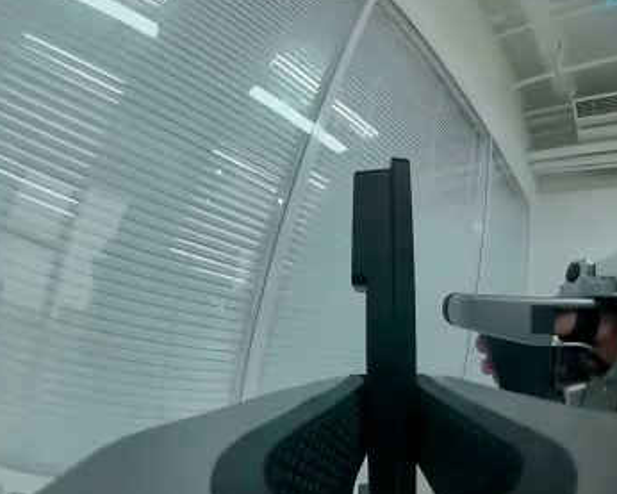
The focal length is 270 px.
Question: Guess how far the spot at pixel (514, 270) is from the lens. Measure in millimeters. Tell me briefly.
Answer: Close to 1502 millimeters.

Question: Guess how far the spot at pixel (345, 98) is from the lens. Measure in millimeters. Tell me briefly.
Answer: Close to 745 millimeters.

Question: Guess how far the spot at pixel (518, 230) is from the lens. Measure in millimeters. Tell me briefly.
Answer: Close to 1545 millimeters.

